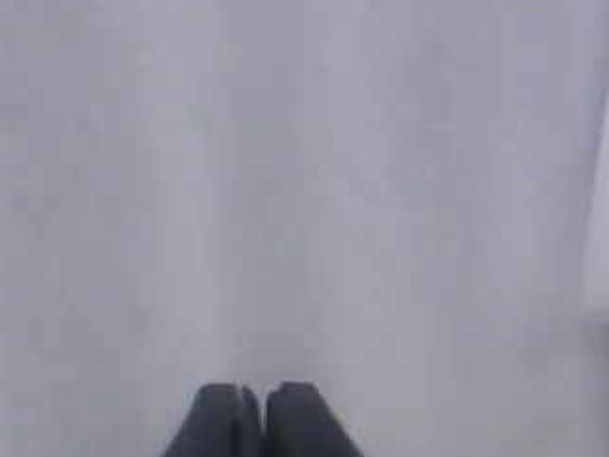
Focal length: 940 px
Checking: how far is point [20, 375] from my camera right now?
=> approx. 651 mm
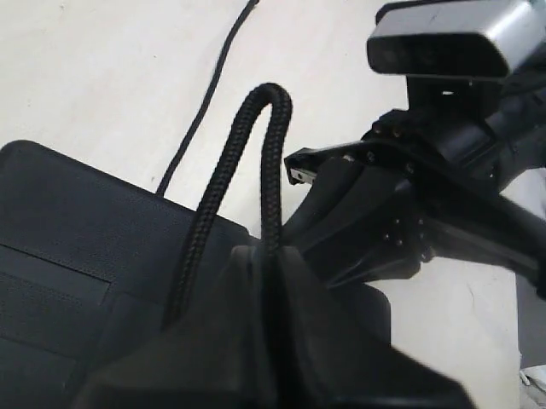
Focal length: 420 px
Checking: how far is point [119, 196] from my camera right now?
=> approx. 246 mm
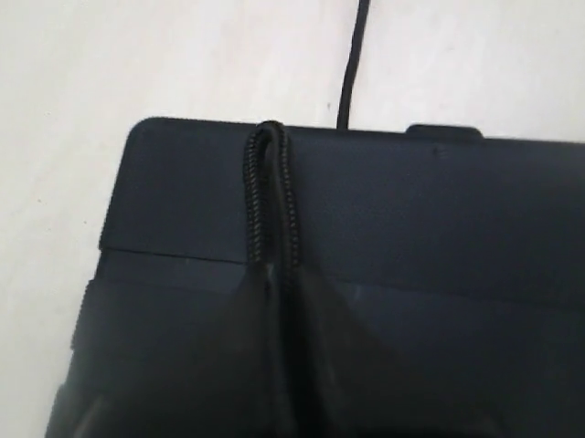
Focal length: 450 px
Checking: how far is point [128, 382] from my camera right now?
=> approx. 161 mm
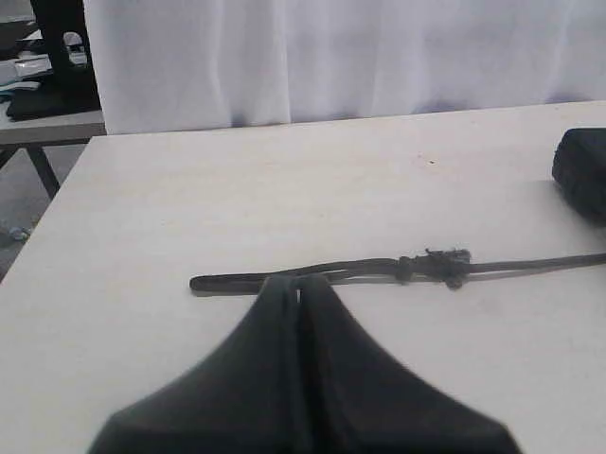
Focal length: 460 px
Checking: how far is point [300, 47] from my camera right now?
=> approx. 641 mm
